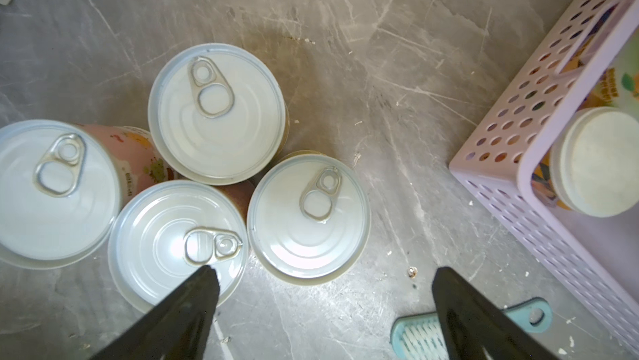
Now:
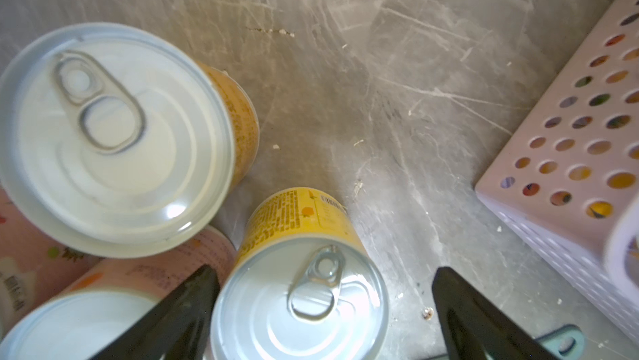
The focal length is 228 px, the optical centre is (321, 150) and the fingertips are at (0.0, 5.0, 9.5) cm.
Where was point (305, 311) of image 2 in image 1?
[312, 213]
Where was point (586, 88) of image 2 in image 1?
[524, 88]
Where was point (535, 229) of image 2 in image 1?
[486, 185]
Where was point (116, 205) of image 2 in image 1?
[207, 151]
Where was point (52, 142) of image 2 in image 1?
[179, 106]
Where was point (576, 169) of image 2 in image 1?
[512, 138]
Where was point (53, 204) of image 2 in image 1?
[171, 144]
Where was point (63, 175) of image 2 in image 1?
[180, 127]
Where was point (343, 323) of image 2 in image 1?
[336, 228]
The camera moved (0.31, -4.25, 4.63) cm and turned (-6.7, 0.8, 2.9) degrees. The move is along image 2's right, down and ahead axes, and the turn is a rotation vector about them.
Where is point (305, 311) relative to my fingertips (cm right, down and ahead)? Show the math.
Same point in image 1: (312, 213)
Lens distortion: small
With the camera's turn undone = (312, 213) rotated by (6.7, -0.8, -2.9) degrees = (312, 186)
Disparity in y = 186 − 311 = -125 px
Pixels from centre = 186 − 150 = 36 px
Depth = (focal length × move down − pixels from centre × move ahead) ÷ disparity = (228 × (-4.25) − 36 × 4.63) ÷ (-125) = (-969 − 166.68) ÷ (-125) = -1135.68 ÷ (-125) = 9.1 cm
Right of the camera ≈ -0.7 cm
Down from the camera ≈ 6.0 cm
From the fingertips = (right, down, depth) − fingertips = (-0.7, 6.0, 9.1) − (0.0, 5.0, 9.5) = (-0.7, 1.0, -0.4) cm
Between the fingers? yes
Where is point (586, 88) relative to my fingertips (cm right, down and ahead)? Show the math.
Same point in image 1: (524, 88)
Lens distortion: small
With the camera's turn undone = (524, 88) rotated by (6.7, -0.8, -2.9) degrees = (523, 49)
Disparity in x = 523 − 586 = -63 px
Pixels from centre = 523 − 321 = 202 px
Depth = (focal length × move right − pixels from centre × move ahead) ÷ disparity = (228 × 0.31 − 202 × 4.63) ÷ (-63) = (70.68 − 935.26) ÷ (-63) = -864.58 ÷ (-63) = 13.7 cm
Right of the camera ≈ 16.0 cm
Down from the camera ≈ -3.4 cm
From the fingertips = (right, down, depth) − fingertips = (16.0, -3.4, 13.7) − (0.0, 5.0, 9.5) = (16.0, -8.4, 4.2) cm
Between the fingers? no
